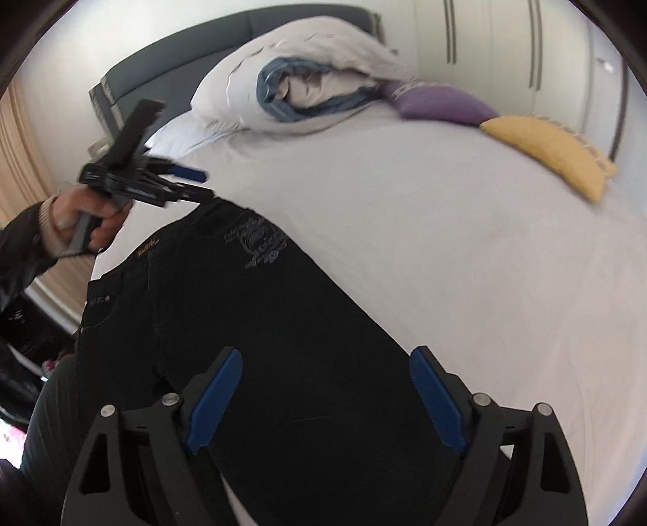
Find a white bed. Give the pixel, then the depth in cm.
<425, 242>, 26.9 cm

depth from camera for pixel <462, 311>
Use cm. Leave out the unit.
20.8

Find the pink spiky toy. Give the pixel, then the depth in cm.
Not found

